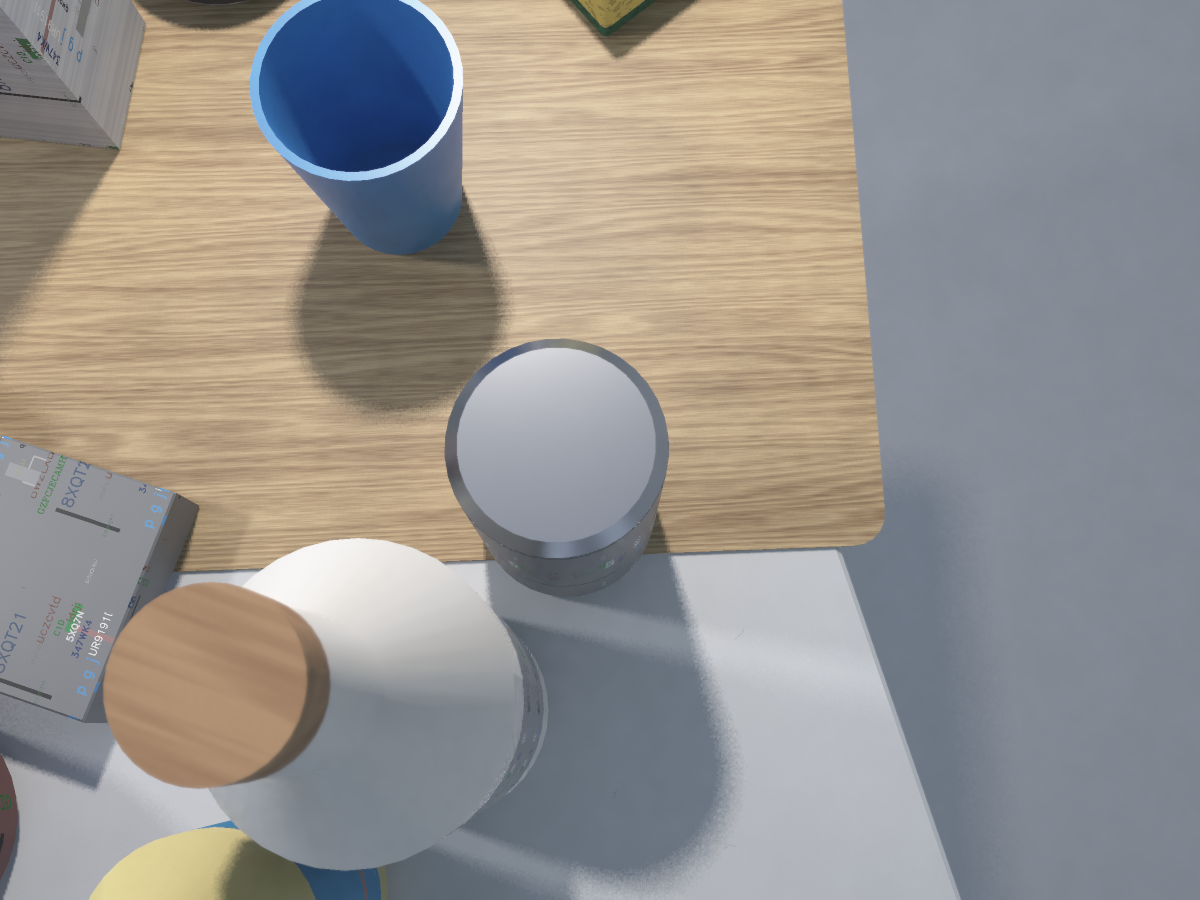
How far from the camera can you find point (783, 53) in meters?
0.541

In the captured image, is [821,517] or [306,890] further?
[821,517]

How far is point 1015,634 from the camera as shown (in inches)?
55.85

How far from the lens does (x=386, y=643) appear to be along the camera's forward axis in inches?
10.38

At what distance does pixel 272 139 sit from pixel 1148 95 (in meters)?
1.384

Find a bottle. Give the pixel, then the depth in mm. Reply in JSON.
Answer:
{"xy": [331, 701], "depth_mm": 215}

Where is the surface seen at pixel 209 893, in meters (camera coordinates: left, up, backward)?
(0.097, -0.111, -0.328)

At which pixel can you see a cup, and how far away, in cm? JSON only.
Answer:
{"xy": [367, 115], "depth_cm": 50.7}

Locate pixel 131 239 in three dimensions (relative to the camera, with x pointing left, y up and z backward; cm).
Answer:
(18.7, 8.4, -52.5)

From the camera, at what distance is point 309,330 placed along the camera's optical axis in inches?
20.36

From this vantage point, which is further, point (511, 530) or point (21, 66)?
point (21, 66)

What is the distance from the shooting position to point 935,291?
149.9 centimetres

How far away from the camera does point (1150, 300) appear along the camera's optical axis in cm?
149.6

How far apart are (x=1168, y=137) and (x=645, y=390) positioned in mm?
1365

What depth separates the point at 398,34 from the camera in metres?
0.460

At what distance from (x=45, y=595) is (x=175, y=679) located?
305mm

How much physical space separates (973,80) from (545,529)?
1.342 metres

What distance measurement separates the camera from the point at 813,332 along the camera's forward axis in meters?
0.516

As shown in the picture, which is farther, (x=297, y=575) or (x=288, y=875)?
(x=288, y=875)
